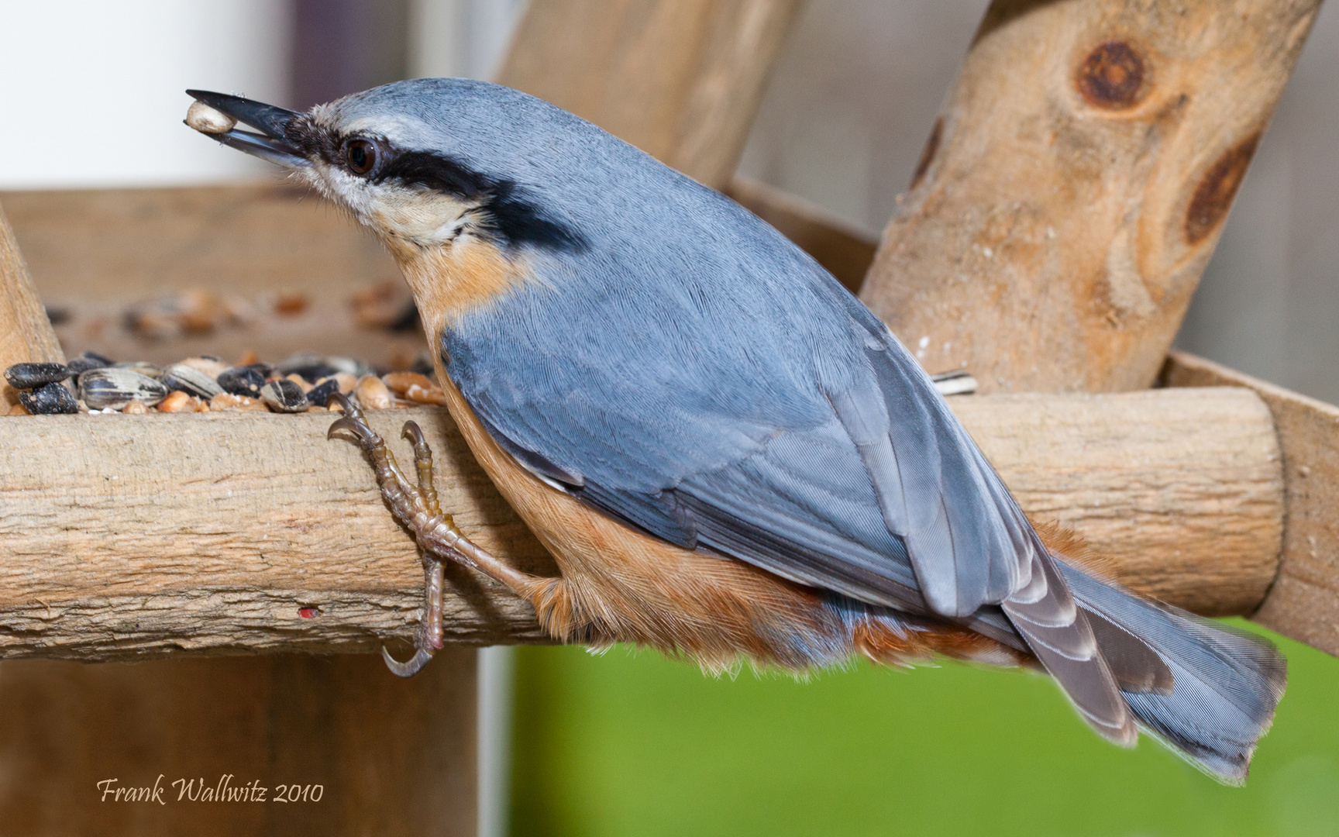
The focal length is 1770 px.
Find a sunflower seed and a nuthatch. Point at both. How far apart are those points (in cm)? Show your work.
Sunflower seed: at (118, 388), depth ≈ 20.2 cm
Nuthatch: at (718, 425), depth ≈ 17.7 cm
Difference in the image plane ≈ 6.8 cm
Depth difference = 20.2 - 17.7 = 2.5 cm
Straight-line distance = √(difference in the image plane² + depth difference²) = √(6.8² + 2.5²) = 7.2 cm
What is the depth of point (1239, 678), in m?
0.181
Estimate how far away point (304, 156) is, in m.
0.195
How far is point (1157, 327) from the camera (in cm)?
23.4
